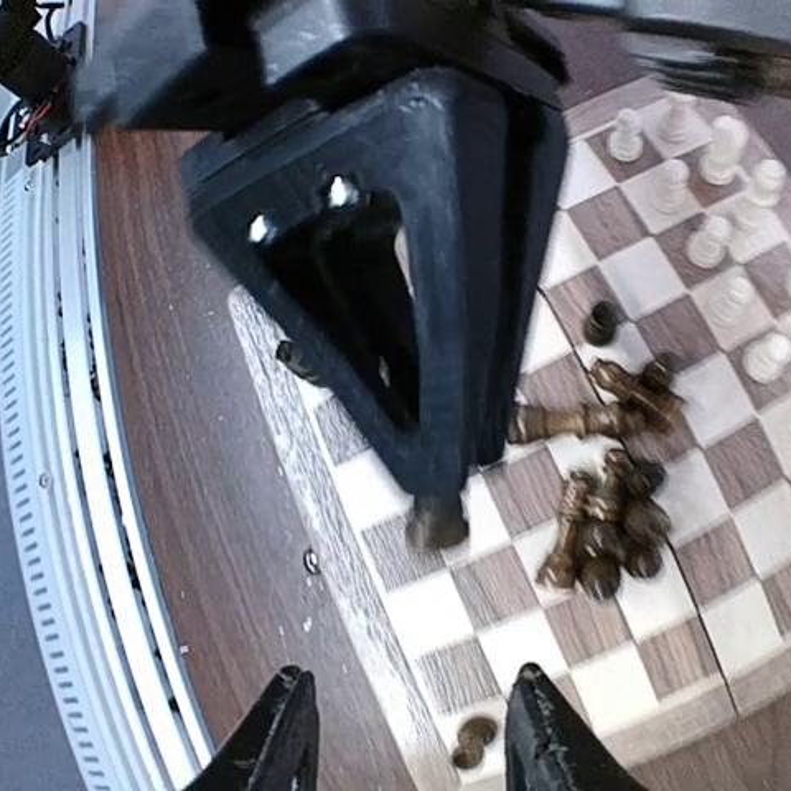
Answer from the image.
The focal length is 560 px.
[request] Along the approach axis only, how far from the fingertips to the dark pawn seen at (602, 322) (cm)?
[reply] Approximately 13.7 cm.
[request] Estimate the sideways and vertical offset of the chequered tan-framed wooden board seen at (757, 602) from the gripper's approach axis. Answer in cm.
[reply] The gripper should go 14.4 cm right and 6.7 cm down.
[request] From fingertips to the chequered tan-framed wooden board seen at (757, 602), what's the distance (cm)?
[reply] I'd put it at 17.5 cm.
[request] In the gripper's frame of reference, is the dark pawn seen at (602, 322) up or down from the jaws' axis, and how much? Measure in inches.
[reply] In gripper coordinates, the vertical correction needed to align with the dark pawn seen at (602, 322) is 1.1 in up.
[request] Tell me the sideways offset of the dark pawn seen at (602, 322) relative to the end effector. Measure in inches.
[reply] Probably 3.0 in right.
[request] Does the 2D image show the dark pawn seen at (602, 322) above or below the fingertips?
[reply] The dark pawn seen at (602, 322) appears above the fingertips in the 2D image.
